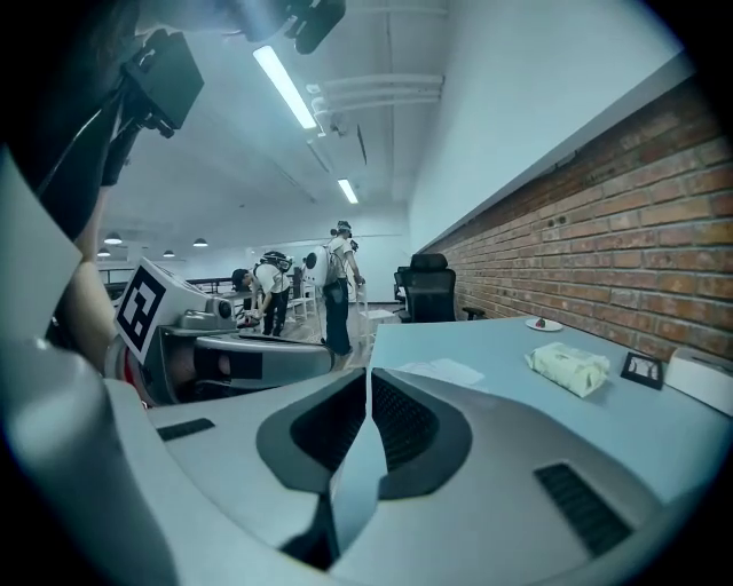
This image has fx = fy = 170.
**How far apart are the point at (360,148) and the point at (341,133) in real space, point to point?
(1) 0.45 meters
(2) 0.68 meters
(3) 1.03 meters**
1

**From where this photo was taken, how far away is the point at (512,224)?
(1) 0.48 meters
(2) 0.29 meters
(3) 0.81 meters
(4) 1.36 meters**
3

**Need depth of the point at (488,256) from the camera.
(1) 1.11 meters
(2) 1.78 meters
(3) 2.85 meters
(4) 0.69 meters**
1

**Distance from camera: which is greater, the point at (293,133) or the point at (452,227)?
(1) the point at (293,133)
(2) the point at (452,227)**
1

